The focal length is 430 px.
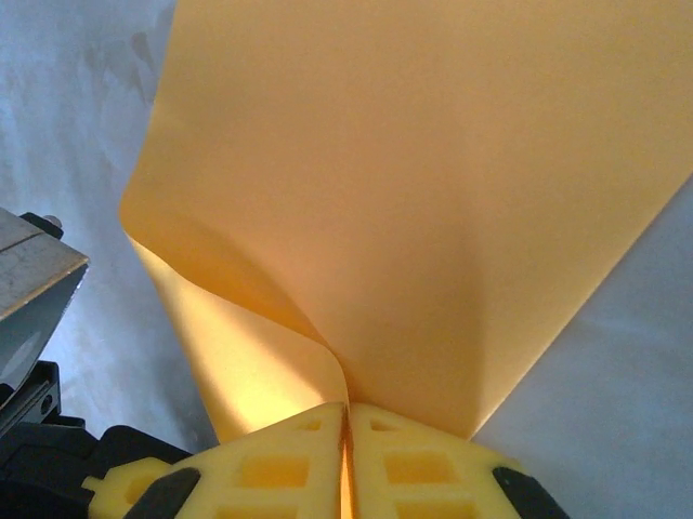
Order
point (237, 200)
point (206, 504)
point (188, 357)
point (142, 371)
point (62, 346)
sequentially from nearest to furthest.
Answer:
point (206, 504) < point (237, 200) < point (188, 357) < point (142, 371) < point (62, 346)

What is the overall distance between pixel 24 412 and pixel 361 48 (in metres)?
0.136

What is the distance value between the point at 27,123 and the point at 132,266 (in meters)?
0.112

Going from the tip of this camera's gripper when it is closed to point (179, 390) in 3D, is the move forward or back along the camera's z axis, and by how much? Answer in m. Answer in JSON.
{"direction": "forward", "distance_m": 0.053}

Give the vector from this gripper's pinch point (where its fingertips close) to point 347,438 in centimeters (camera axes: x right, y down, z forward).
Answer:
(-0.1, -0.1, -1.1)

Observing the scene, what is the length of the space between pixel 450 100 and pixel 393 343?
46 mm

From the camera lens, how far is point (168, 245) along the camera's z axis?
0.133 metres

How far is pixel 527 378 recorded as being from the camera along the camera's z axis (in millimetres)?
70

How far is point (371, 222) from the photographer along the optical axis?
0.275 feet

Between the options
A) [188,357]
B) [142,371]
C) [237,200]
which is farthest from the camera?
[142,371]

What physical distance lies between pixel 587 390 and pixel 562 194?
0.030 metres

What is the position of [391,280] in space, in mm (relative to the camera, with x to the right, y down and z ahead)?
(9, 3, 83)

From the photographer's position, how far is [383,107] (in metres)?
0.078

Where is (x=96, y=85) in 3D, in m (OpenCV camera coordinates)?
(-0.089, -0.064, 0.151)

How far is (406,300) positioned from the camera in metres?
0.082

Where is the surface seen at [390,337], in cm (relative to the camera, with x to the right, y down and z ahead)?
(0.9, 1.5, 8.5)

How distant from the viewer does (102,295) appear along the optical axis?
176 mm

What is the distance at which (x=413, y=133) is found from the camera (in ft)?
0.248

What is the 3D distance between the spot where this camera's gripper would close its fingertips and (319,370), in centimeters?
1.4

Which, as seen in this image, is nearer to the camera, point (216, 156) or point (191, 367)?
point (216, 156)

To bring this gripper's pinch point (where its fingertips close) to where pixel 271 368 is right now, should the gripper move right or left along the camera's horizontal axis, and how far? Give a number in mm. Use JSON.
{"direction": "left", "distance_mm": 20}

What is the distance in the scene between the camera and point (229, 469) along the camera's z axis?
0.064 meters

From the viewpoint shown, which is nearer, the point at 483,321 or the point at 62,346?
the point at 483,321

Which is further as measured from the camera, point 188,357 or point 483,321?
point 188,357

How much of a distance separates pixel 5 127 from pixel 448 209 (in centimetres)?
25.7

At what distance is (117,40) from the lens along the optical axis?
0.137 metres

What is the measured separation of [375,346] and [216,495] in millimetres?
41
